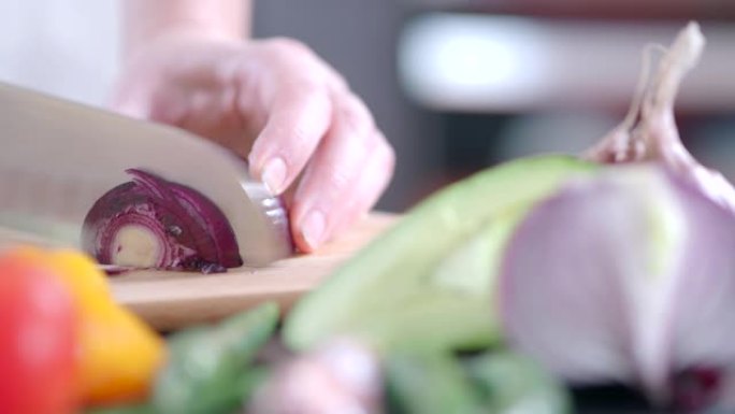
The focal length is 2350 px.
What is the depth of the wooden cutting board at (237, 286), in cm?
56.0
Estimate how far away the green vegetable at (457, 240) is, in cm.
47.5
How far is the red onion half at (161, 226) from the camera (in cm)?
60.9
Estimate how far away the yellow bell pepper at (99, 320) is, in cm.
45.5
